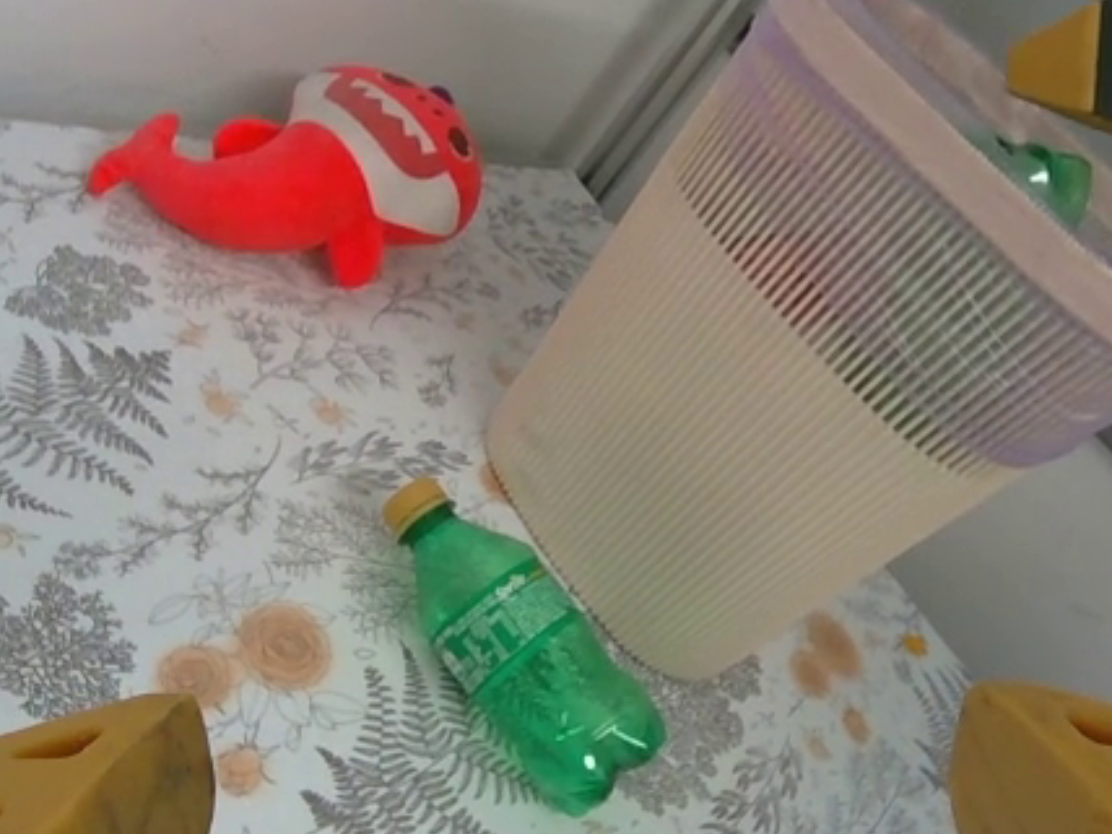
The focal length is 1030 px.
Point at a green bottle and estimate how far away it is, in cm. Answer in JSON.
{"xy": [515, 643], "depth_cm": 42.7}
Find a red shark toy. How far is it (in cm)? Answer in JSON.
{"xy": [372, 164], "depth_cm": 57.9}
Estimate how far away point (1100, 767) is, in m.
0.073
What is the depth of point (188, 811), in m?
0.090
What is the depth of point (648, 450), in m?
0.474
